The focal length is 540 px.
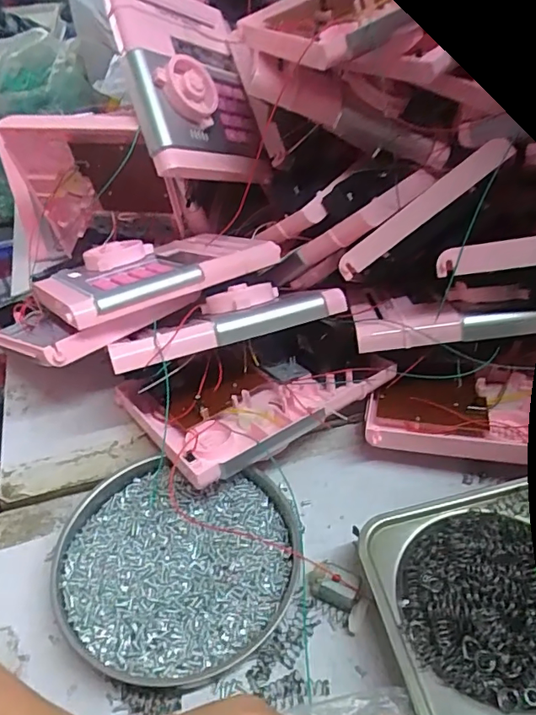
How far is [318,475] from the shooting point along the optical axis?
0.369 metres

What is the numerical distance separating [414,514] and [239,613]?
11.1 cm

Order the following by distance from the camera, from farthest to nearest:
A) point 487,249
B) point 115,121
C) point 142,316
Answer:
1. point 115,121
2. point 142,316
3. point 487,249

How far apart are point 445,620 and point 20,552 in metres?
0.250

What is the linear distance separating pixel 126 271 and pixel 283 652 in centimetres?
28.0

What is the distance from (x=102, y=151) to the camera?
44.4cm

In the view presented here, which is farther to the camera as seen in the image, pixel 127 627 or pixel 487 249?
pixel 487 249

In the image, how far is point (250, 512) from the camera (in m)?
0.334

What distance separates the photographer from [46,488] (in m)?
0.357

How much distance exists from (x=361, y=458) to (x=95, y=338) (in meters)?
0.202

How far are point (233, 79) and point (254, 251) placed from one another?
19.0cm

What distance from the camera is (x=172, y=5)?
0.466m

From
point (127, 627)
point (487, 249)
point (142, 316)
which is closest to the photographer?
point (127, 627)

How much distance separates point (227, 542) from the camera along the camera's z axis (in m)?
0.323

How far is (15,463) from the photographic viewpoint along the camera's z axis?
36.9cm

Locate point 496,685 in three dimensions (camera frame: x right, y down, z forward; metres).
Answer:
(0.103, 0.148, 0.244)

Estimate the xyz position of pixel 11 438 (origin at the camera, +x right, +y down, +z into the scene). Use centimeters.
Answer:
(-18.5, 5.8, 38.8)

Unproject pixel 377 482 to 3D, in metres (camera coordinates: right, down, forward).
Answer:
(0.074, 0.084, 0.363)

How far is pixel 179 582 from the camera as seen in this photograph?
310 millimetres

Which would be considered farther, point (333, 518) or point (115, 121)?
point (115, 121)

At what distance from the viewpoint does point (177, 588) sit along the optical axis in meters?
0.307

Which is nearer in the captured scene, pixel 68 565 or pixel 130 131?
pixel 68 565

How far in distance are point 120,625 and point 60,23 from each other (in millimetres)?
2669
